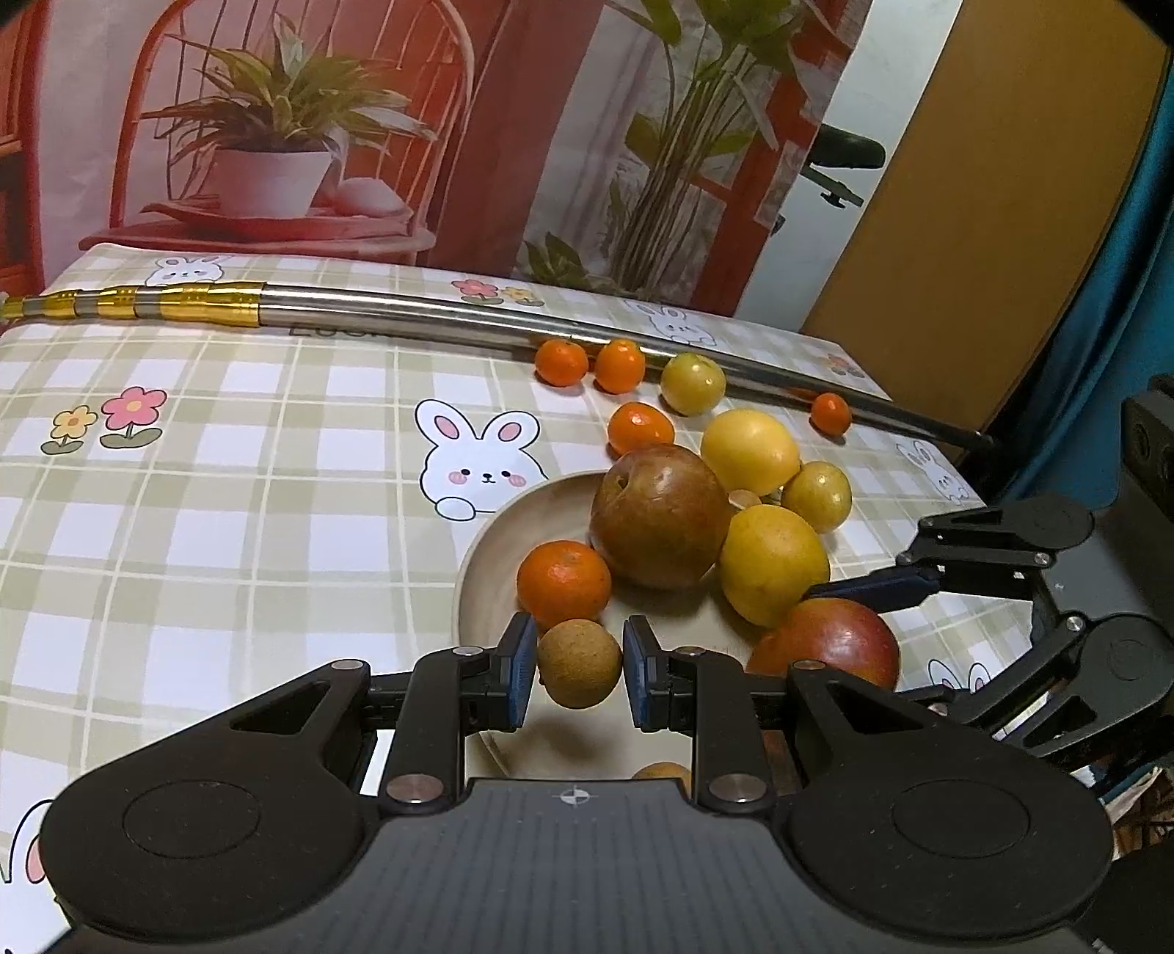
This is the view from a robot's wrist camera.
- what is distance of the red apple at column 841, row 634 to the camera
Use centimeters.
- 15.3 centimeters
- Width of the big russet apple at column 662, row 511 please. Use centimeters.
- 5.8 centimeters
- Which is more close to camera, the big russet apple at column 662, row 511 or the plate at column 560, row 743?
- the plate
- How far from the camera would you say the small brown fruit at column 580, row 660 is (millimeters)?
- 128 millimeters
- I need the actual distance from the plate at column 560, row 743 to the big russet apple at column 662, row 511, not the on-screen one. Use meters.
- 0.098 meters
